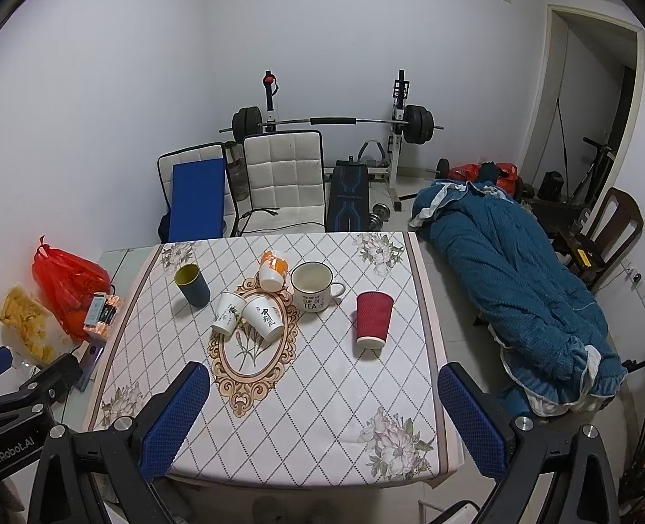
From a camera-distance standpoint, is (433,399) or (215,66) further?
(215,66)

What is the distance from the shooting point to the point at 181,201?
1244 millimetres

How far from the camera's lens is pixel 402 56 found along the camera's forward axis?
1683 millimetres

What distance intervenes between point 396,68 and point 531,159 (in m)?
1.75

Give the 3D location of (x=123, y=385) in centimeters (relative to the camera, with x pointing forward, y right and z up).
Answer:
(50.4, -50.3, -29.8)

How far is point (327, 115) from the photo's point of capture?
2096 mm

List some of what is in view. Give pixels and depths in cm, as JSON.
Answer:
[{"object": "dark green cup", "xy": [191, 284], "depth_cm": 60.5}, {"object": "white mug", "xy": [314, 286], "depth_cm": 60.4}, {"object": "blue quilt", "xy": [513, 295], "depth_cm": 102.8}, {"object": "red paper cup", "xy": [371, 319], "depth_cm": 56.1}, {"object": "orange-and-white cup", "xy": [273, 268], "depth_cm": 67.0}]

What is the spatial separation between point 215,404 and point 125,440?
533 millimetres

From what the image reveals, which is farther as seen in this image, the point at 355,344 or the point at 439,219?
the point at 439,219

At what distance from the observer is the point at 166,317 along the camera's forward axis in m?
0.65

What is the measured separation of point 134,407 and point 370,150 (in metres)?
2.45

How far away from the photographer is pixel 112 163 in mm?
878

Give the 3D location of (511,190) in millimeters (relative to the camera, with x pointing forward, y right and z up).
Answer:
(1988, 1688, 677)

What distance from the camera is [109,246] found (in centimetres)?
91.3

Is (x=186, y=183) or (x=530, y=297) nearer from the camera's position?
(x=530, y=297)

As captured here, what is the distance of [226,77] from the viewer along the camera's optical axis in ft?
5.82

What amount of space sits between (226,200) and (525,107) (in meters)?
2.81

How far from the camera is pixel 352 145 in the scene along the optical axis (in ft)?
7.52
